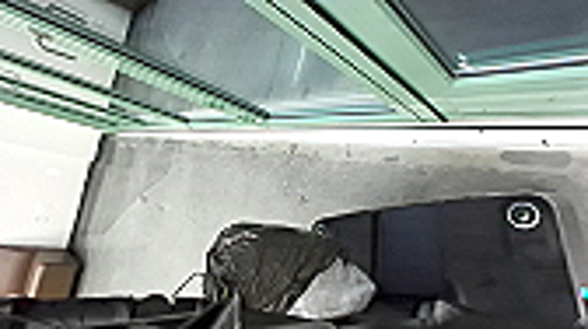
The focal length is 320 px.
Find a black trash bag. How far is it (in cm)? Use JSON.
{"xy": [267, 260], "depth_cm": 65.1}
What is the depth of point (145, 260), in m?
2.351
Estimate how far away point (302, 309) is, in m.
0.590
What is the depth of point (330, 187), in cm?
131.7
